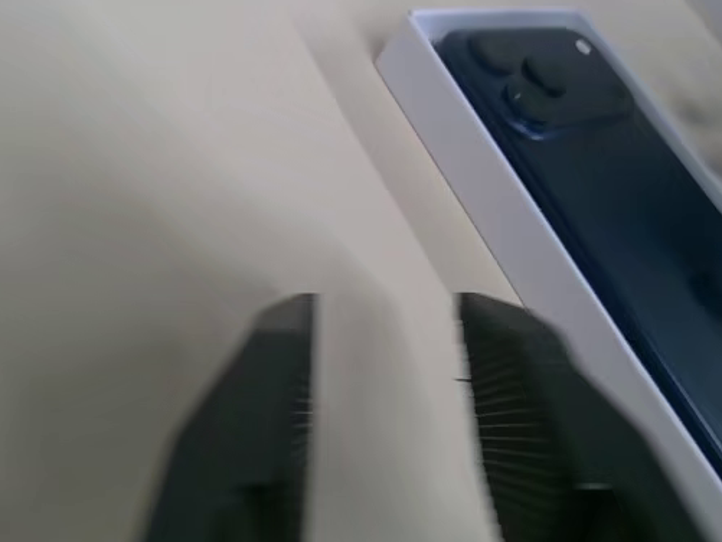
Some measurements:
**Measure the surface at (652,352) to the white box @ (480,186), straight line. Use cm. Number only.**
5.9

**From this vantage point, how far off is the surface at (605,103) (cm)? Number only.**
17.8

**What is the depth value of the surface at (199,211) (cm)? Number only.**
12.1

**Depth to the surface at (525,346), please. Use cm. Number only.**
7.7

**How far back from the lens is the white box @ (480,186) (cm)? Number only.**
15.5

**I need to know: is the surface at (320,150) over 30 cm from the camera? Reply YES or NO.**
NO.

